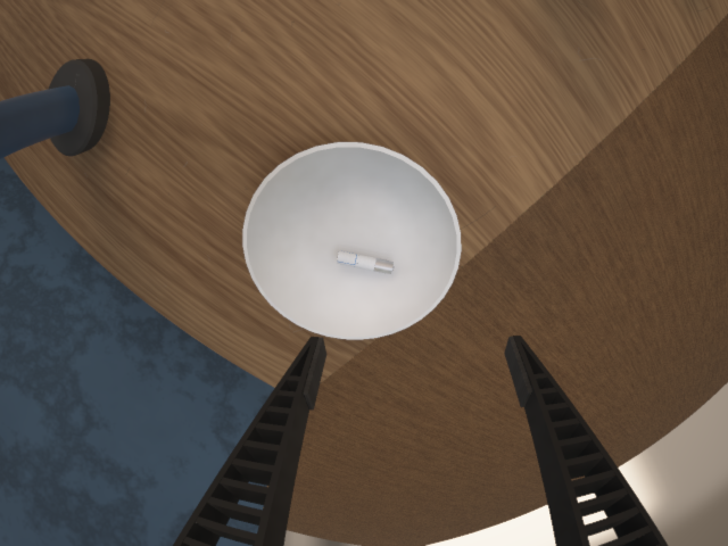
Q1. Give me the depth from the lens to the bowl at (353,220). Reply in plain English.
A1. Estimated at 23.9 cm.

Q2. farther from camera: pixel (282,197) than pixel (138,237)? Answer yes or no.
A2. No.

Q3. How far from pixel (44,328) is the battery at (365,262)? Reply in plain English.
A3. Approximately 37.9 cm.

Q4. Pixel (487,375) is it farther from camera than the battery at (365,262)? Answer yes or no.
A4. Yes.

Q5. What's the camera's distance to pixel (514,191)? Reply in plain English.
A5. 22.3 cm, roughly.

